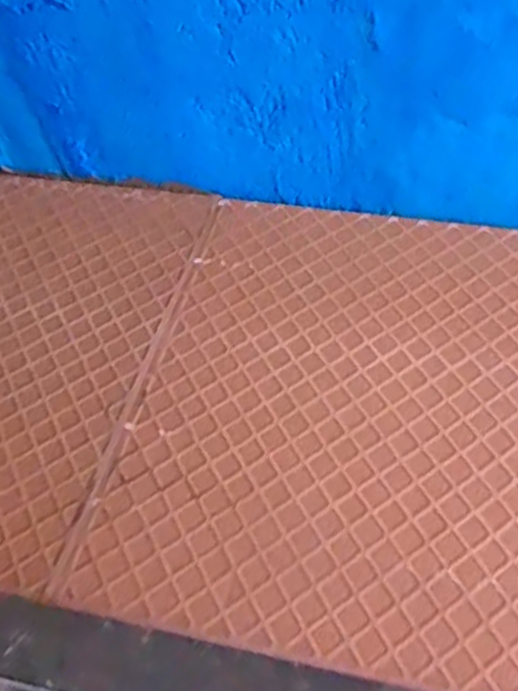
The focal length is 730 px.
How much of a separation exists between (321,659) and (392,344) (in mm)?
311

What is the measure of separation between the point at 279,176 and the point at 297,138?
0.224ft

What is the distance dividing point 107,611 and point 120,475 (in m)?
0.124

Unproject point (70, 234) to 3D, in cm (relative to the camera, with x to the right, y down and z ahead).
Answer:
(-23.8, -14.2, 94.0)

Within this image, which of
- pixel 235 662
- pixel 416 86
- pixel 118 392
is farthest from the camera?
pixel 118 392

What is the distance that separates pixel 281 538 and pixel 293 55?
47.6 centimetres

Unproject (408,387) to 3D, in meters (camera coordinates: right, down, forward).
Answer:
(0.153, 0.041, 0.747)

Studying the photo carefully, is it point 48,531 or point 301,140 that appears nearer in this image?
point 48,531

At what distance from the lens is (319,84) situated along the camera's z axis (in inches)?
29.72

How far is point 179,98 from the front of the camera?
82.5cm

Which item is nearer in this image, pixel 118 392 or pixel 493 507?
pixel 493 507

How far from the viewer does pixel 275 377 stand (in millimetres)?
781

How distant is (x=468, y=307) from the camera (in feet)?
2.586

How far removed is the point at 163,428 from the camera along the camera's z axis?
0.769 meters

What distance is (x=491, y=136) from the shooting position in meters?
0.738

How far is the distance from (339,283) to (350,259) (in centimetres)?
3.7

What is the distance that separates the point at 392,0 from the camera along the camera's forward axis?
0.651m

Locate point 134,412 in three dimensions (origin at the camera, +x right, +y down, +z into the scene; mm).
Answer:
(-127, 66, 784)

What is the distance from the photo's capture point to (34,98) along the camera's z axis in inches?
35.34

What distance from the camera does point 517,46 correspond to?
2.119ft

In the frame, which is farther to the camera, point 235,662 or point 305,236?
point 305,236

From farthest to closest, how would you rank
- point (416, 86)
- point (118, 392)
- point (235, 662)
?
point (118, 392) → point (416, 86) → point (235, 662)

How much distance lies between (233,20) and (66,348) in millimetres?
401
